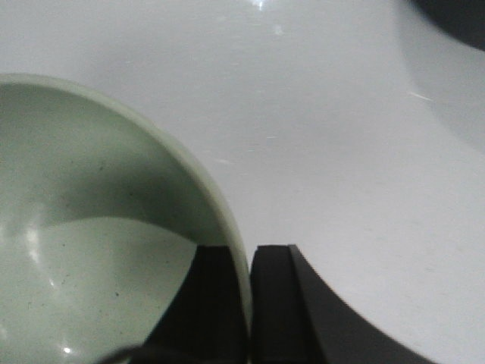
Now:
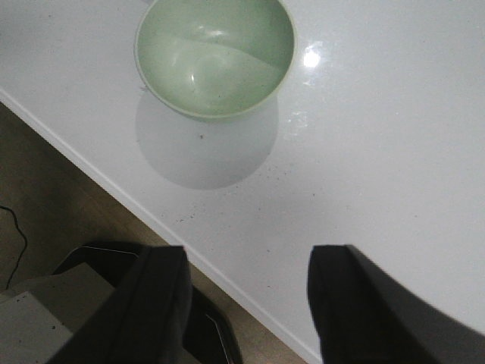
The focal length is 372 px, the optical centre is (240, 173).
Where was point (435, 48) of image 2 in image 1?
[270, 142]
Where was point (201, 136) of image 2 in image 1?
out of view
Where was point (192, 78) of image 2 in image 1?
out of view
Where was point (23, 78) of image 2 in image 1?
out of view
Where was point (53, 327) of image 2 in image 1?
out of view
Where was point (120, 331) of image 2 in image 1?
on the gripper
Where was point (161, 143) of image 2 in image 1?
out of view
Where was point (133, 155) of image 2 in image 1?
out of view
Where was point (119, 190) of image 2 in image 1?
out of view
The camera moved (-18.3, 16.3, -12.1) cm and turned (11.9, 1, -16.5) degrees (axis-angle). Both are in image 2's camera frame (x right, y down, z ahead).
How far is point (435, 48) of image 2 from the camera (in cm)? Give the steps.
In image 1: (270, 142)
Lens distortion: small
With the camera's turn undone = (270, 142) rotated by (-11.9, -1, 16.5) degrees = (260, 227)
Parallax in y = 227 - 48 = 179 px
Pixels from centre = 227 - 173 = 54 px
Depth = (focal length * move down - pixels from centre * move ahead) / parallax = (372 * 16.3 - 54 * (-12.1)) / 179 = (6063.6 - (-653.4)) / 179 = 6717 / 179 = 37.5 cm
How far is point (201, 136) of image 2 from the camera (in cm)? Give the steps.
In image 1: out of view, so can't triangulate
Estimated depth ≈ 35.8 cm
